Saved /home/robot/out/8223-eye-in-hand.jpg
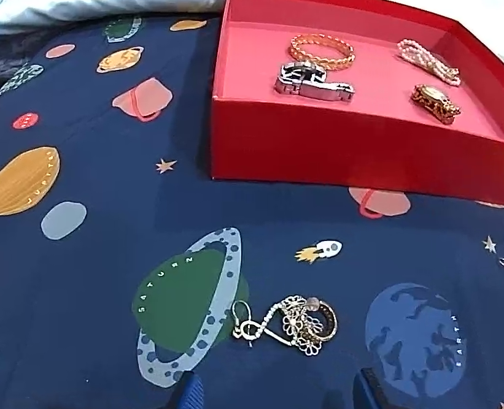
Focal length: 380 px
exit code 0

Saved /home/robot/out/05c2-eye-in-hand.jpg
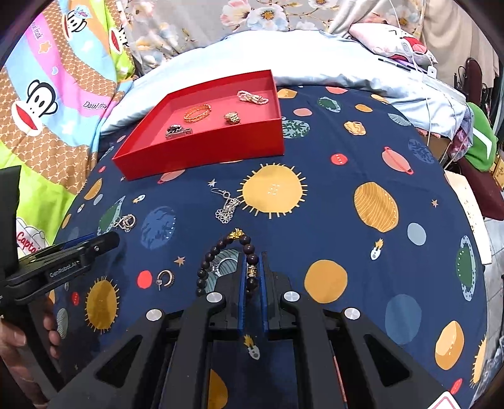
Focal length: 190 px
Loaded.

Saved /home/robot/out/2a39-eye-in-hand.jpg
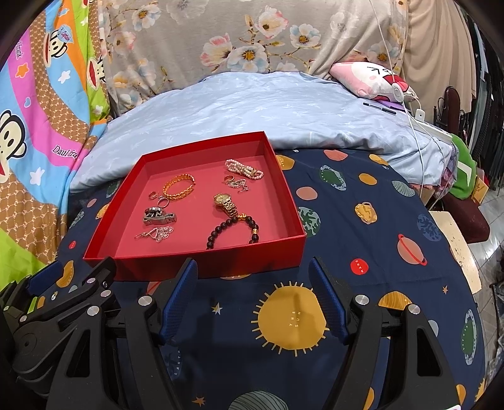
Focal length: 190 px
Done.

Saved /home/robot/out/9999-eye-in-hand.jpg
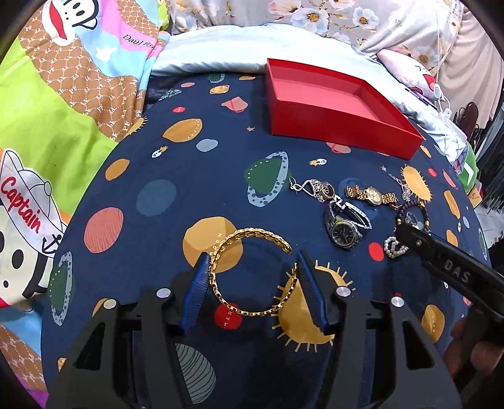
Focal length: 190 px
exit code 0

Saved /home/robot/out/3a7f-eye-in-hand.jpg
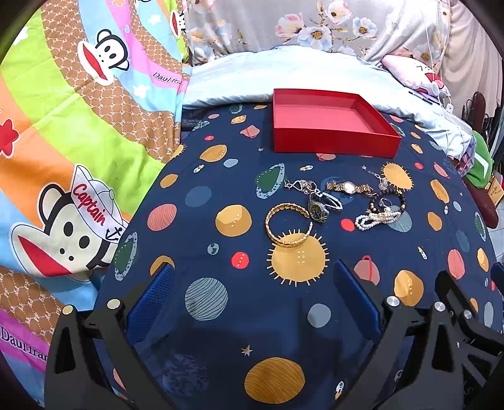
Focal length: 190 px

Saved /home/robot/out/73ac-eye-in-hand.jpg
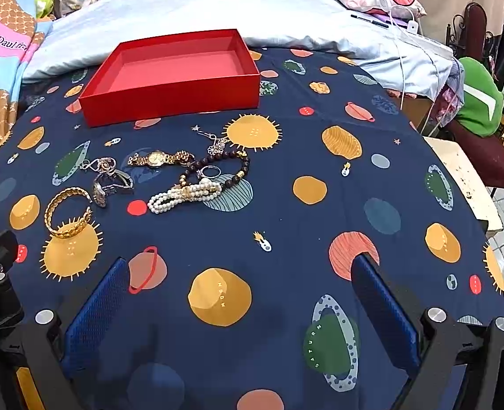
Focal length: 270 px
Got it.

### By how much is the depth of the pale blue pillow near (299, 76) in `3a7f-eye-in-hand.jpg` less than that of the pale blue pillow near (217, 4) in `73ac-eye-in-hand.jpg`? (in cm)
12.2

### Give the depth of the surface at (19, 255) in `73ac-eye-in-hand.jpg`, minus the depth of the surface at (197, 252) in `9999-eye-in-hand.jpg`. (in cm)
5.7

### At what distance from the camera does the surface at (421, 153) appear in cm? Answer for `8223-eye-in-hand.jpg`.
17.8

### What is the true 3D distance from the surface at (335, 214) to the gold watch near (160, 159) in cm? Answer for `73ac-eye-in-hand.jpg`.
18.8

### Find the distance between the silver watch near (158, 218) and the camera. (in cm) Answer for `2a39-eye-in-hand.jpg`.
24.6

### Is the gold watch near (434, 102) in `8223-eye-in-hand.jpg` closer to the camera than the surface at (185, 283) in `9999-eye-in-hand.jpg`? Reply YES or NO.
NO

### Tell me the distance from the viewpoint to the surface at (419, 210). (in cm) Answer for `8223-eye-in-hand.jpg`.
19.3

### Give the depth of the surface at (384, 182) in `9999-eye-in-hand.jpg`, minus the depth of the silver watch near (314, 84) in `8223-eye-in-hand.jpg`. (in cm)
-5.3

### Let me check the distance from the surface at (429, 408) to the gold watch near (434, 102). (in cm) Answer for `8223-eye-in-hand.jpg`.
22.5

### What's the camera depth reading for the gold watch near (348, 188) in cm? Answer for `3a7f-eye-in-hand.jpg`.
25.6

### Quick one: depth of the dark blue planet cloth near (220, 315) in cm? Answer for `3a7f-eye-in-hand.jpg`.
16.9

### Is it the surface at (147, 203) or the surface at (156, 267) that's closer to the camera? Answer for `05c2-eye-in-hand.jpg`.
surface at (156, 267)

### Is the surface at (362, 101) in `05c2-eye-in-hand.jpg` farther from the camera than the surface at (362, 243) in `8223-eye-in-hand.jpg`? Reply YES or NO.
YES

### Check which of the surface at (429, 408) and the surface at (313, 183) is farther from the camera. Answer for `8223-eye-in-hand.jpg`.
surface at (313, 183)

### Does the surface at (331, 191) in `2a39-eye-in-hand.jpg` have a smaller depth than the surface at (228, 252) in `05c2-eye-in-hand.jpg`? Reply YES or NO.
NO

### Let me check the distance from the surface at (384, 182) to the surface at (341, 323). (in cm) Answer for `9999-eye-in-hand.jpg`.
20.8

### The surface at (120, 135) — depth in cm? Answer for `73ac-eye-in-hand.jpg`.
31.0

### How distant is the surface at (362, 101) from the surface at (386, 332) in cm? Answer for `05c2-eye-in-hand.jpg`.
37.6

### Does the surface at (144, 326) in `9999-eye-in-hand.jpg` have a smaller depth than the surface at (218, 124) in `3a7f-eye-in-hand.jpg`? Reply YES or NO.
YES

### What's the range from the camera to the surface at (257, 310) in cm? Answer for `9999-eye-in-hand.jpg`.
11.9

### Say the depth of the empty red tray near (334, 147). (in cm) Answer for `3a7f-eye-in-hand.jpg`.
30.1

